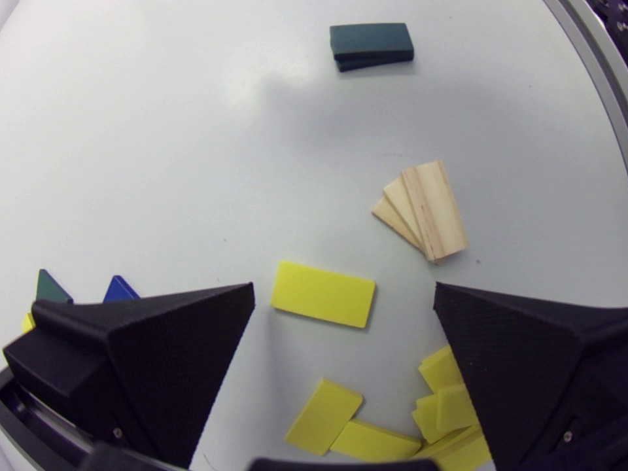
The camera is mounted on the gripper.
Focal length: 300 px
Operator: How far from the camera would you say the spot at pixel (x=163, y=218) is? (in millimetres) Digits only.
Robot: 139
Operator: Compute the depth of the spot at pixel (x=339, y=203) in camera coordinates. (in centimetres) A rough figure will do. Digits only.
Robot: 13
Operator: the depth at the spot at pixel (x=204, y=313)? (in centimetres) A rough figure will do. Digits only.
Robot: 8
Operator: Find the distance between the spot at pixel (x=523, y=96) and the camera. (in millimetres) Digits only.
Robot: 128
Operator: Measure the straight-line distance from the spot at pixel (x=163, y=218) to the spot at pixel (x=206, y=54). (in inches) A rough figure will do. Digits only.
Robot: 4
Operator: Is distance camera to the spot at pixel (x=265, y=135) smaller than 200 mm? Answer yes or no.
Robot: yes
